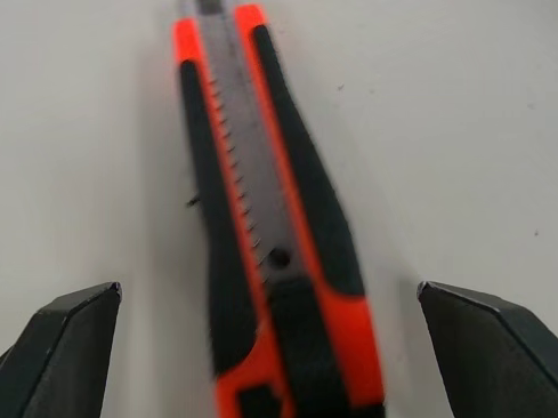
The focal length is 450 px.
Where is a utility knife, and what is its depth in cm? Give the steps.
Pixel: (275, 286)
Edge pixels: (208, 263), (354, 245)
Size in pixels = sqrt((354 - 208)^2 + (263 - 245)^2) = 147 px
Physical size: about 3.2 cm
Distance = focal length * physical size / size in pixels = 450 * 3.2 / 147 = 9.8 cm
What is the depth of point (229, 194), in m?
0.106
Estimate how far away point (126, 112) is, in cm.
13.4
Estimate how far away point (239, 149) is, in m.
0.111
